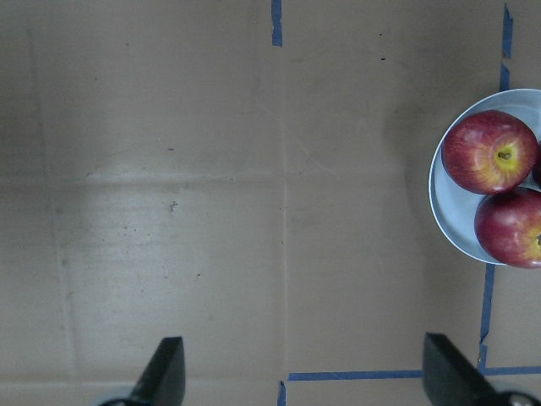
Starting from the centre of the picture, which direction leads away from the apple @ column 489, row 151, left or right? left
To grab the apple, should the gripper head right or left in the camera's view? right
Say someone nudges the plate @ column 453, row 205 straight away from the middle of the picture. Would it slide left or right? right
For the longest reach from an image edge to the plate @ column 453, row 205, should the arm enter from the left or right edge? left
